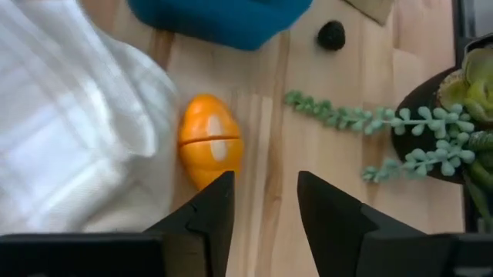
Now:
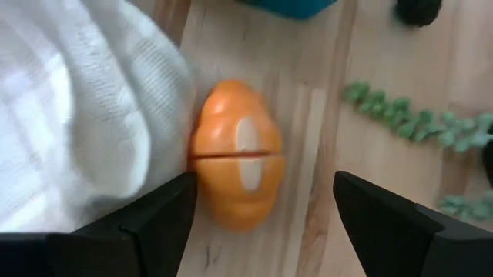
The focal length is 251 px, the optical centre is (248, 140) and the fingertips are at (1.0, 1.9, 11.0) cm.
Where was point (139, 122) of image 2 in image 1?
[147, 120]
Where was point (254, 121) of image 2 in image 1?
[220, 118]
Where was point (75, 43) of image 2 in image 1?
[104, 75]
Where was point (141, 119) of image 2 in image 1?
[148, 118]
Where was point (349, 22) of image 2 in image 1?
[285, 50]
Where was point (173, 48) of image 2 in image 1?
[165, 74]
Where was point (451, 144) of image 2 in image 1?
[361, 129]
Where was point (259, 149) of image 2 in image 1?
[223, 134]
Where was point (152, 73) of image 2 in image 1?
[152, 91]
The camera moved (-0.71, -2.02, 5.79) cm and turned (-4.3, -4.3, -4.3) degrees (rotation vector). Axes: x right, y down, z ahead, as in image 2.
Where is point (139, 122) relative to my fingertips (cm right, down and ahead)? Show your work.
Match in image 1: (147, 120)
Lens distortion: small
Corrected for the turn = (147, 120) rotated by (4.3, 4.3, 4.3) degrees = (170, 95)
Disparity in x = 170 - 139 = 31 px
Pixels from centre = 170 - 248 = -78 px
Depth = (focal length * move right - pixels from centre * move ahead) / disparity = (251 * (-0.71) - (-78) * 5.79) / 31 = (-178.21 - (-451.62)) / 31 = 273.41 / 31 = 8.8 cm
Right of the camera = (x - centre x) * depth / focal length = (139 - 248) * 8.8 / 251 = -3.8 cm
Down from the camera = (y - centre y) * depth / focal length = (122 - 140) * 8.8 / 251 = -0.6 cm
Offset = (right, down, depth) - fingertips = (-3.8, -0.6, 8.8) - (1.0, 1.9, 11.0) = (-4.8, -2.5, -2.2) cm
Would the fingertips close on that exact spot? no
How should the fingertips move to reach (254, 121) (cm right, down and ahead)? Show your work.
Match in image 1: (220, 118)
Lens distortion: small, but the point shifts too little to triangulate reliably
Estimated depth ≈ 10.6 cm
Right of the camera = (x - centre x) * depth / focal length = (254 - 248) * 10.6 / 251 = 0.3 cm
Down from the camera = (y - centre y) * depth / focal length = (121 - 140) * 10.6 / 251 = -0.8 cm
Offset = (right, down, depth) - fingertips = (0.3, -0.8, 10.6) - (1.0, 1.9, 11.0) = (-0.7, -2.7, -0.4) cm
Would the fingertips close on that exact spot? no
